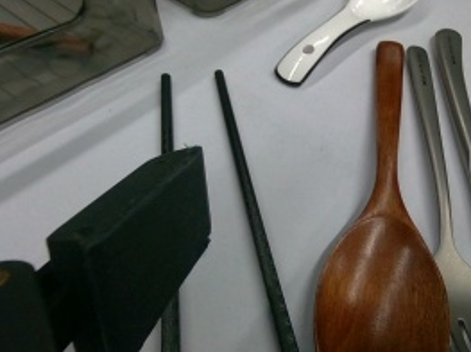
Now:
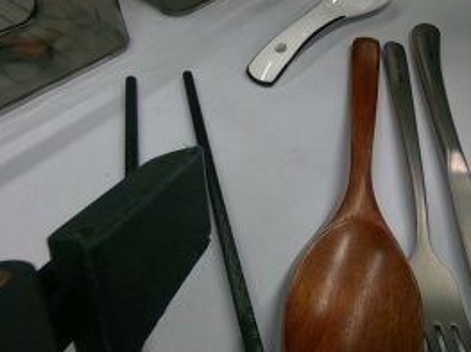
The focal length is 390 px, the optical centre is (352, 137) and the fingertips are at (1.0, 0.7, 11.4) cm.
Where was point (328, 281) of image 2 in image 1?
[356, 274]
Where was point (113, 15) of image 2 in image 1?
[150, 15]
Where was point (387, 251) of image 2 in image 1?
[413, 247]
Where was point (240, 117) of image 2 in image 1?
[269, 115]
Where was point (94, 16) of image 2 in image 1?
[131, 16]
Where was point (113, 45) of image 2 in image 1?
[149, 44]
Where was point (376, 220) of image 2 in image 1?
[402, 217]
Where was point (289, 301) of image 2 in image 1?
[319, 291]
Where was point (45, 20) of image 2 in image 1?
[89, 19]
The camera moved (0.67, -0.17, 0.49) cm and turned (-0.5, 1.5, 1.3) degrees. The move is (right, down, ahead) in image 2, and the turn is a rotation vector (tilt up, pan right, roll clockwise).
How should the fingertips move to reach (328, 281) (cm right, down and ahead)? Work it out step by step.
Same point in image 1: (356, 274)
Lens distortion: small
Corrected for the turn = (356, 274) rotated by (0.5, -1.5, -1.3) degrees = (349, 270)
Disparity in x = 349 - 328 = 21 px
Pixels from centre = 349 - 352 = -3 px
Depth = (focal length * move right - pixels from centre * move ahead) / disparity = (390 * 0.67 - (-3) * 0.49) / 21 = (261.3 - (-1.47)) / 21 = 262.77 / 21 = 12.5 cm
Right of the camera = (x - centre x) * depth / focal length = (328 - 352) * 12.5 / 390 = -0.8 cm
Down from the camera = (y - centre y) * depth / focal length = (281 - 137) * 12.5 / 390 = 4.6 cm
Offset = (right, down, depth) - fingertips = (-0.8, 4.6, 12.5) - (1.0, 0.7, 11.4) = (-1.8, 3.9, 1.1) cm
Between the fingers? no
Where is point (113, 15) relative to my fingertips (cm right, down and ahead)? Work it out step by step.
Same point in image 1: (150, 15)
Lens distortion: small
Corrected for the turn = (150, 15) rotated by (0.5, -1.5, -1.3) degrees = (133, 14)
Disparity in x = 133 - 113 = 20 px
Pixels from centre = 133 - 352 = -219 px
Depth = (focal length * move right - pixels from centre * move ahead) / disparity = (390 * 0.67 - (-219) * 0.49) / 20 = (261.3 - (-107.31)) / 20 = 368.61 / 20 = 18.4 cm
Right of the camera ≈ -11.4 cm
Down from the camera ≈ -5.9 cm
Offset = (right, down, depth) - fingertips = (-11.4, -5.9, 18.4) - (1.0, 0.7, 11.4) = (-12.4, -6.6, 7.0) cm
Between the fingers? no
